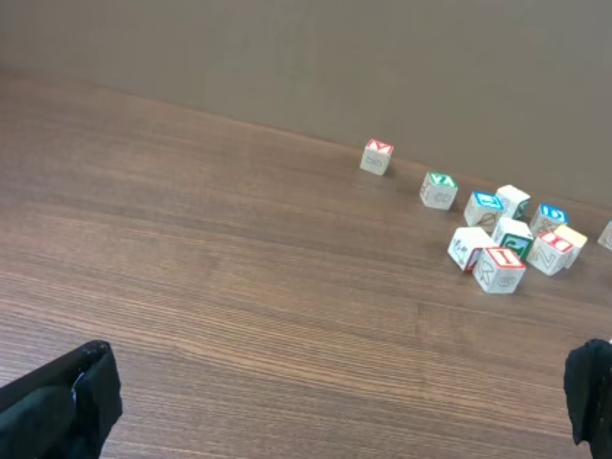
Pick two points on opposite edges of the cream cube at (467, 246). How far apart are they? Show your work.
Physical size: about 3.9 cm
Endpoints: (454, 260), (482, 230)
Size in the image = sqrt((482 - 454)^2 + (260 - 230)^2) = 41 px
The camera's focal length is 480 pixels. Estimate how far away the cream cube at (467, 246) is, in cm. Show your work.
Depth = focal length * physical size / size in the image = 480 * 3.9 / 41 = 45.7 cm
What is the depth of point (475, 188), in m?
0.61
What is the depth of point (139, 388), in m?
0.27
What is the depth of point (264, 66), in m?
0.58
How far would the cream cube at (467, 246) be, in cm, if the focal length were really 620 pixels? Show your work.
Depth = focal length * physical size / size in the image = 620 * 3.9 / 41 = 59.0 cm
